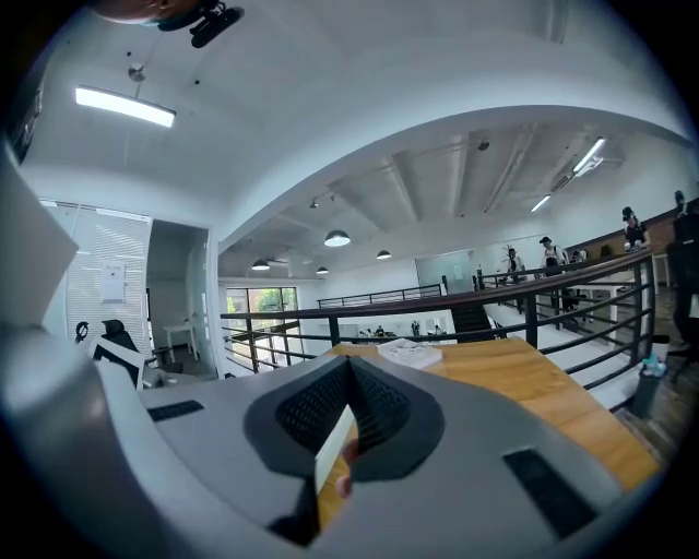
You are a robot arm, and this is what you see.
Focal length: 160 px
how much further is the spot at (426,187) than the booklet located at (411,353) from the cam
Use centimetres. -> 357 centimeters.
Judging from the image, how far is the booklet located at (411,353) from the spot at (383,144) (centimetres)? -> 141 centimeters.
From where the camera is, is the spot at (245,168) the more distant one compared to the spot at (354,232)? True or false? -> False.
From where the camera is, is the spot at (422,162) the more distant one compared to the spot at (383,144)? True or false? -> True.
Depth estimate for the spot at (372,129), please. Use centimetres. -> 104 centimeters.
